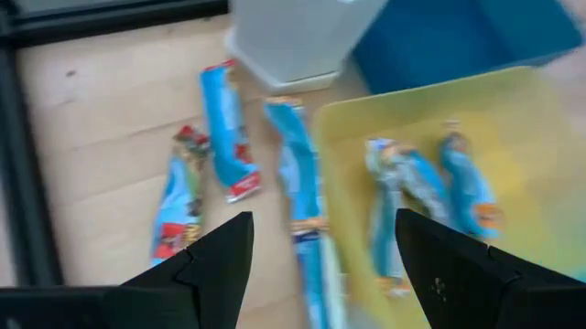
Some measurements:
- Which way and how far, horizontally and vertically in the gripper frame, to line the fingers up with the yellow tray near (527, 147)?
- You'd move 0.246 m to the right and 0.035 m down.
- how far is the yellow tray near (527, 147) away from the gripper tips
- It's 0.331 m.
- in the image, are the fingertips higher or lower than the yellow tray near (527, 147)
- In the image, the fingertips appear lower than the yellow tray near (527, 147).
